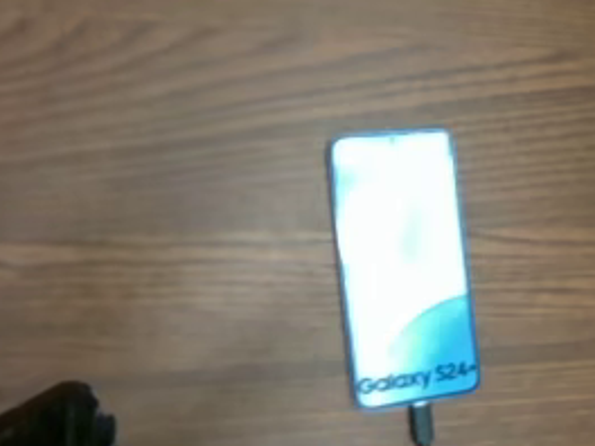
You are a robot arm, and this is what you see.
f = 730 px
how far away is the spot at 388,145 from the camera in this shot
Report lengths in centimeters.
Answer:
43.7
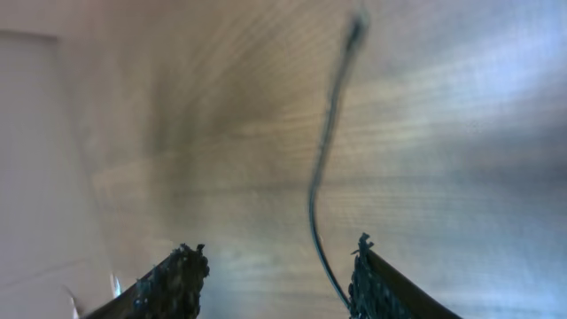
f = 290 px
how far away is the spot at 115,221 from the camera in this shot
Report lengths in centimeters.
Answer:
74.4
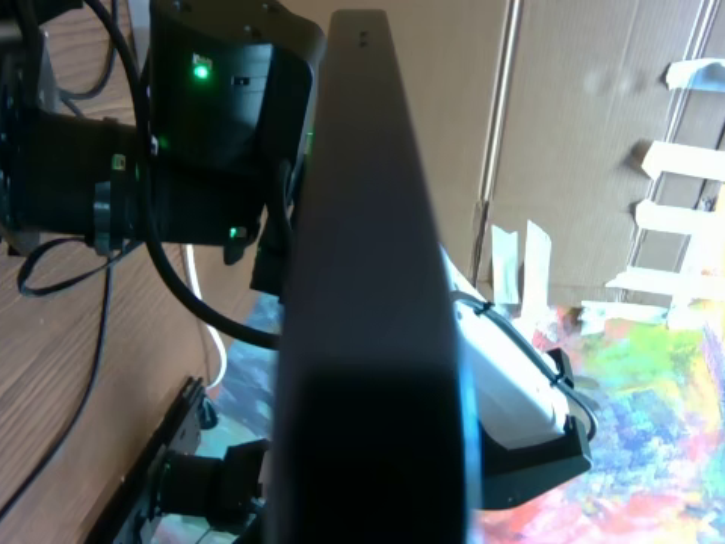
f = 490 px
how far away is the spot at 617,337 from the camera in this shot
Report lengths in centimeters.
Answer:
102.5
